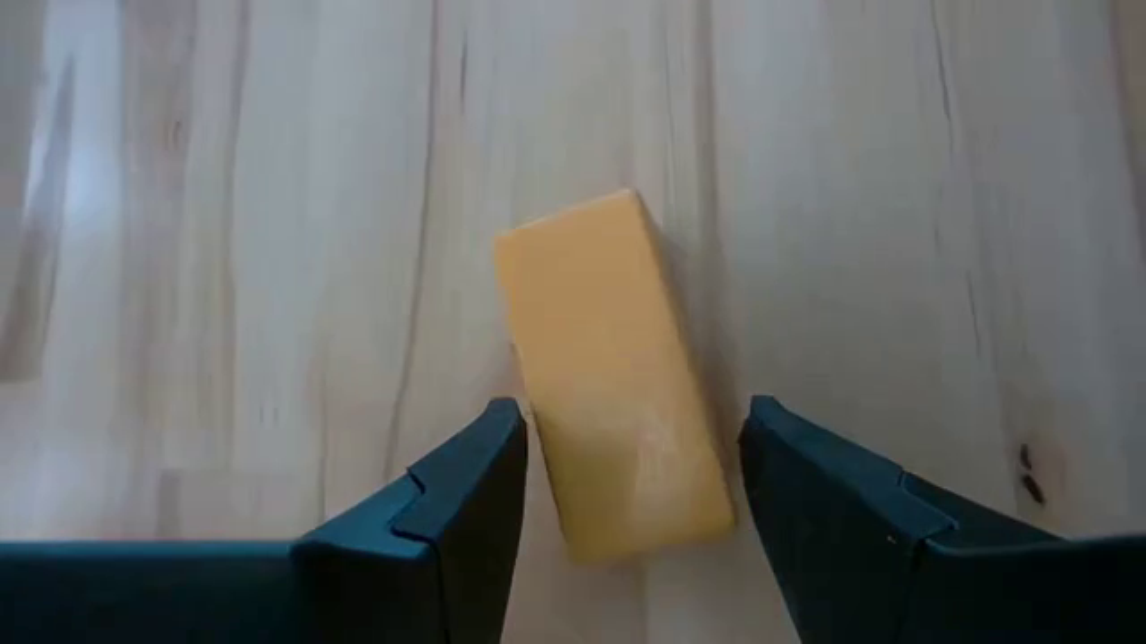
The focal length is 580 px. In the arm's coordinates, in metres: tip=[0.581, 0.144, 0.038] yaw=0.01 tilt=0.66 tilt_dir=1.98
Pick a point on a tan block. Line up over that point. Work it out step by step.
Tan block: at (613, 374)
Spot straight below the gripper: (631, 428)
Offset right in the picture ≈ 0.000 m
Offset up in the picture ≈ 0.009 m
Picture right, in the arm's axes = (cos(yaw), sin(yaw)) = (cos(0.01), sin(0.01)) = (1.000, 0.010)
Picture up, in the arm's axes = (-sin(yaw), cos(yaw)) = (-0.010, 1.000)
Move = offset right × picture right + offset up × picture up = 0.000 × (1.000, 0.010) + 0.009 × (-0.010, 1.000) = (0.000, 0.009) m
Goal = tip + move = (0.581, 0.144) + (0.000, 0.009) = (0.581, 0.153) m
Length of the move = √(0.000² + 0.009²) = 0.009 m
Lined up to begin with (within 0.02 m)? 0.009 < 0.02, so yes
